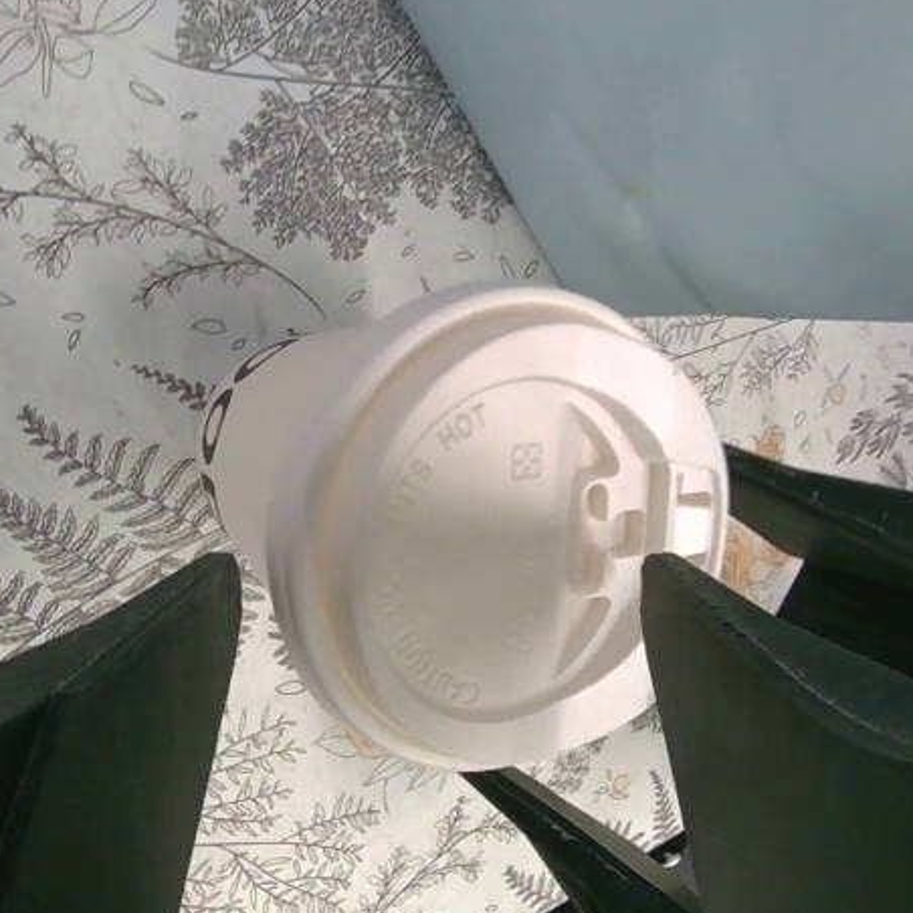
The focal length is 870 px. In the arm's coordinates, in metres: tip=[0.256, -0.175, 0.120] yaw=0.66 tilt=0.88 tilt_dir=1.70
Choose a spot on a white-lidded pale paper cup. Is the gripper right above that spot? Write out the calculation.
White-lidded pale paper cup: at (461, 451)
Spot straight below the gripper: (444, 558)
Offset right in the image ≈ -0.002 m
Offset up in the image ≈ 0.019 m
Image right, in the arm's axes = (cos(yaw), sin(yaw)) = (cos(0.66), sin(0.66)) = (0.790, 0.613)
Image up, in the arm's axes = (-sin(yaw), cos(yaw)) = (-0.613, 0.790)
Move = offset right × image right + offset up × image up = -0.002 × (0.790, 0.613) + 0.019 × (-0.613, 0.790) = (-0.013, 0.014) m
Target = tip + move = (0.256, -0.175) + (-0.013, 0.014) = (0.243, -0.161) m
Length of the move = √((-0.013)² + 0.014²) = 0.019 m
Lined up (within 0.02 m)? 0.019 < 0.02, so yes
